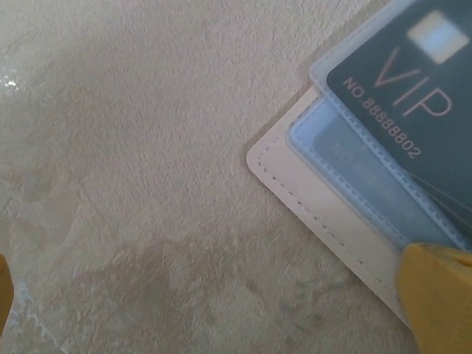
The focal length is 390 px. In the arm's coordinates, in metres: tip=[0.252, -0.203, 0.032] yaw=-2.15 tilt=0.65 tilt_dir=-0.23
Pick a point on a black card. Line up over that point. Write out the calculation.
Black card: at (433, 84)
Where the gripper would land: (216, 252)
Error right in the picture ≈ 0.058 m
Error up in the picture ≈ 0.044 m
Picture right, in the arm's axes = (cos(yaw), sin(yaw)) = (cos(-2.15), sin(-2.15)) = (-0.547, -0.837)
Picture up, in the arm's axes = (-sin(yaw), cos(yaw)) = (0.837, -0.547)
Move = error right × picture right + error up × picture up = 0.058 × (-0.547, -0.837) + 0.044 × (0.837, -0.547) = (0.005, -0.073) m
Target = tip + move = (0.252, -0.203) + (0.005, -0.073) = (0.257, -0.276) m
Distance to move = √(0.005² + (-0.073)²) = 0.073 m
Already lined up (within 0.02 m)? 0.073 ≥ 0.02, so no
